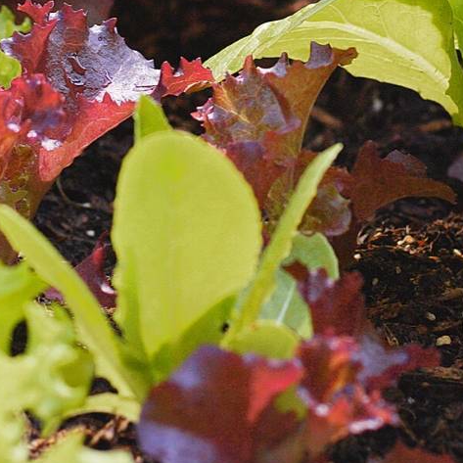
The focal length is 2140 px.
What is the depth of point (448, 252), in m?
0.514
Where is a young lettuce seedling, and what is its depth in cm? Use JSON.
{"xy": [184, 262], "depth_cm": 41.4}
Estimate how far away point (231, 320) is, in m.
0.435
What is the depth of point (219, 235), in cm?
41.0
